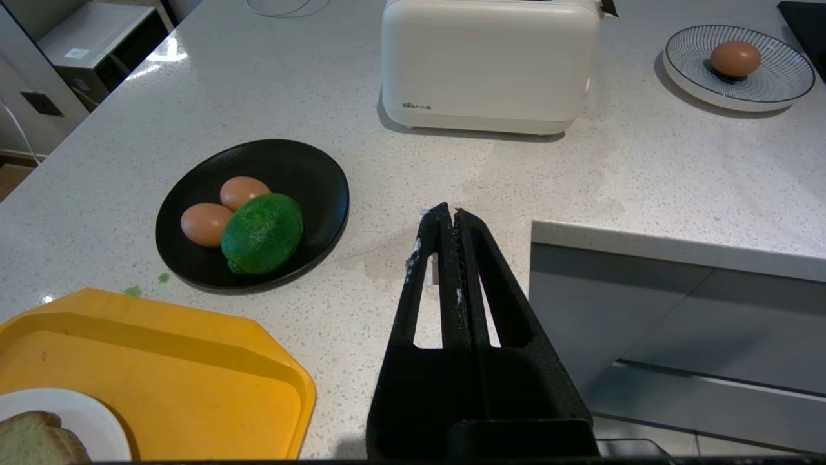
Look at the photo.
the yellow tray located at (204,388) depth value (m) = 0.359
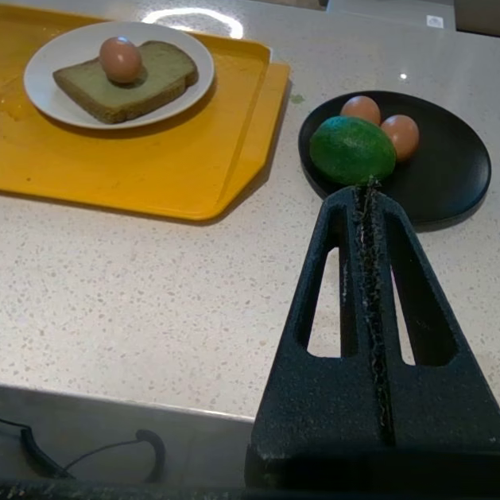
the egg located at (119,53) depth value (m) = 0.530
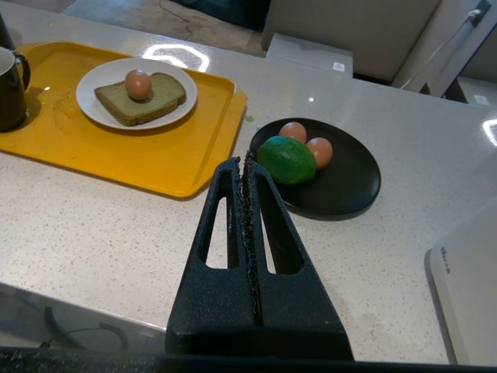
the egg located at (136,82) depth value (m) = 0.530
